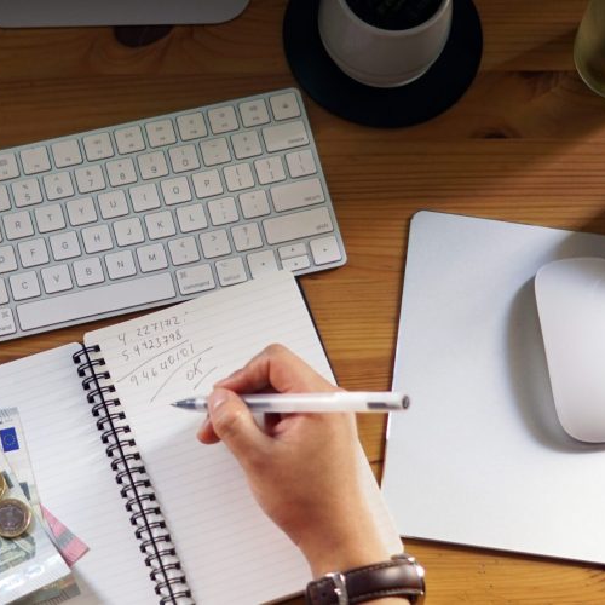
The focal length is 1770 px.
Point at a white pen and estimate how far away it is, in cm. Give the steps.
Pixel: (313, 403)
Endpoints: (172, 403), (409, 403)
Apparent size = 409 - 172 = 237 px
Physical size ~ 12.9 cm
Distance from the camera = focal length * physical size / apparent size = 1770 * 12.9 / 237 = 96.3 cm
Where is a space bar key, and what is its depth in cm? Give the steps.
Pixel: (94, 300)
Endpoints: (19, 318), (176, 286)
Apparent size = sqrt((176 - 19)**2 + (318 - 286)**2) = 160 px
Physical size ~ 9.5 cm
Distance from the camera = focal length * physical size / apparent size = 1770 * 9.5 / 160 = 105.1 cm
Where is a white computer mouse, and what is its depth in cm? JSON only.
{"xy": [593, 349], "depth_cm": 101.7}
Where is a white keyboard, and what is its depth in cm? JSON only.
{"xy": [88, 225], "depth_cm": 106.4}
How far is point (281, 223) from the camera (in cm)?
106.3
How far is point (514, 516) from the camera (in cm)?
102.3
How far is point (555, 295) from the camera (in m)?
1.03
